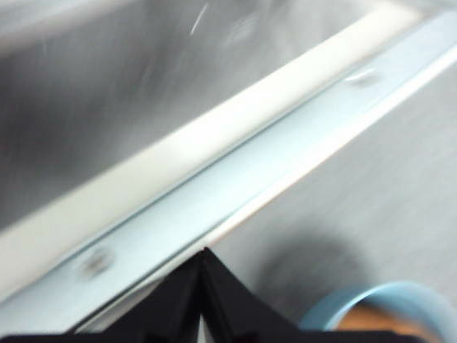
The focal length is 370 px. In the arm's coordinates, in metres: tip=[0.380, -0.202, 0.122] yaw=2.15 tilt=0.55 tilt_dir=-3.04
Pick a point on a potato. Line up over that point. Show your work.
Potato: pixel (366, 318)
Going straight down, the gripper lands at: (151, 253)
Gap right in the image ~ 0.140 m
Gap up in the image ~ -0.044 m
Image right, in the arm's axes = (cos(yaw), sin(yaw)) = (cos(2.15), sin(2.15)) = (-0.547, 0.837)
Image up, in the arm's axes = (-sin(yaw), cos(yaw)) = (-0.837, -0.547)
Move = gap right * image right + gap up * image up = 0.140 * (-0.547, 0.837) + (-0.044) * (-0.837, -0.547) = (-0.040, 0.141) m
New position = tip + move = (0.380, -0.202) + (-0.040, 0.141) = (0.340, -0.061) m
Distance to move = sqrt((-0.040)**2 + 0.141**2) = 0.147 m
Lined up before moving (within 0.02 m)? 0.147 >= 0.02, so no
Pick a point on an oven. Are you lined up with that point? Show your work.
Oven: pixel (178, 159)
Going straight down, the gripper lands at: (151, 253)
Gap right in the image ~ -0.004 m
Gap up in the image ~ 0.041 m
Image right, in the arm's axes = (cos(yaw), sin(yaw)) = (cos(2.15), sin(2.15)) = (-0.547, 0.837)
Image up, in the arm's axes = (-sin(yaw), cos(yaw)) = (-0.837, -0.547)
Move = gap right * image right + gap up * image up = -0.004 * (-0.547, 0.837) + 0.041 * (-0.837, -0.547) = (-0.032, -0.026) m
New position = tip + move = (0.380, -0.202) + (-0.032, -0.026) = (0.348, -0.228) m
Distance to move = sqrt((-0.032)**2 + (-0.026)**2) = 0.041 m
Lined up (within 0.02 m)? 0.041 >= 0.02, so no
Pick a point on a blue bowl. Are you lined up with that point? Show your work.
Blue bowl: pixel (391, 303)
Going straight down, the gripper lands at: (151, 253)
Gap right in the image ~ 0.162 m
Gap up in the image ~ -0.035 m
Image right, in the arm's axes = (cos(yaw), sin(yaw)) = (cos(2.15), sin(2.15)) = (-0.547, 0.837)
Image up, in the arm's axes = (-sin(yaw), cos(yaw)) = (-0.837, -0.547)
Move = gap right * image right + gap up * image up = 0.162 * (-0.547, 0.837) + (-0.035) * (-0.837, -0.547) = (-0.059, 0.155) m
New position = tip + move = (0.380, -0.202) + (-0.059, 0.155) = (0.321, -0.047) m
Distance to move = sqrt((-0.059)**2 + 0.155**2) = 0.166 m
Lined up (within 0.02 m)? 0.166 >= 0.02, so no
